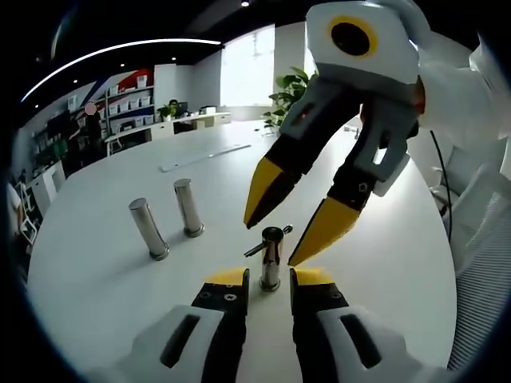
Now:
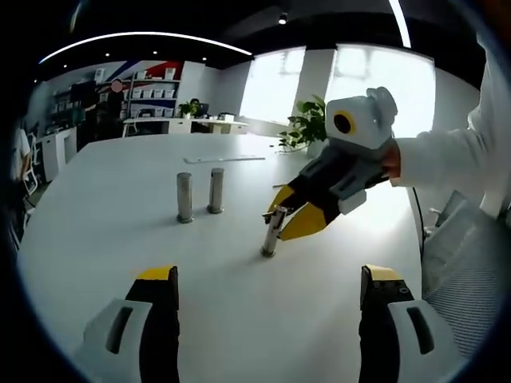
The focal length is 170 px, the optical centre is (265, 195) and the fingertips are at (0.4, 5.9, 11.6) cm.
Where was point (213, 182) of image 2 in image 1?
[180, 198]
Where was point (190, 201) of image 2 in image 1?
[155, 231]
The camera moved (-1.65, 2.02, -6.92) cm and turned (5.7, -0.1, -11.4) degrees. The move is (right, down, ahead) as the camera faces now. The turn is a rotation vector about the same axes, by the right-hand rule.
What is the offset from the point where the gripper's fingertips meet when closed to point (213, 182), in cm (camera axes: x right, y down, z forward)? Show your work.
In image 1: (180, 198)
Lens distortion: too large to triangulate
Depth ≈ 22.8 cm
Right of the camera ≈ -7.3 cm
Down from the camera ≈ -1.8 cm
From the fingertips = (right, down, depth) - fingertips = (-7.3, -1.8, 22.8) - (0.4, 5.9, 11.6) = (-7.7, -7.7, 11.2) cm
Between the fingers? no
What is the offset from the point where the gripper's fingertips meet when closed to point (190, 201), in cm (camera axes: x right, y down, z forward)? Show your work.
In image 1: (155, 231)
Lens distortion: too large to triangulate
Depth ≈ 20.4 cm
Right of the camera ≈ -9.8 cm
Down from the camera ≈ 0.8 cm
From the fingertips = (right, down, depth) - fingertips = (-9.8, 0.8, 20.4) - (0.4, 5.9, 11.6) = (-10.2, -5.1, 8.8) cm
Between the fingers? no
